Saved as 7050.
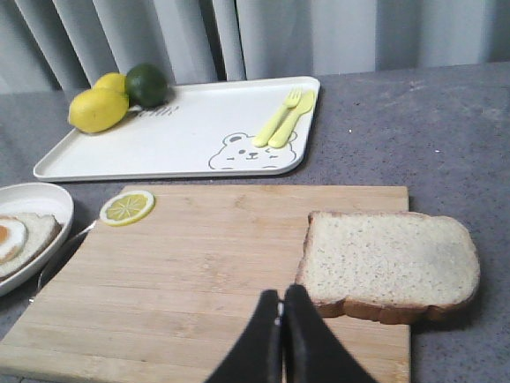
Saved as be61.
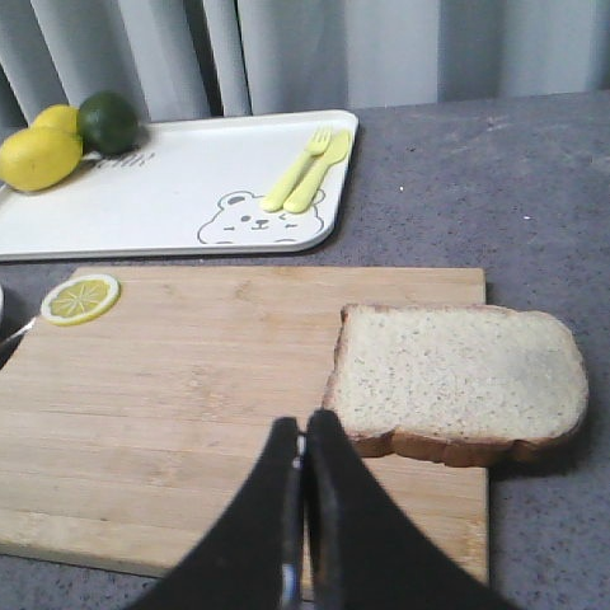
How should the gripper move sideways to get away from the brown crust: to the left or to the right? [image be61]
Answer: Left.
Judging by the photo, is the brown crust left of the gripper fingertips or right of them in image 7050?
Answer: Right.
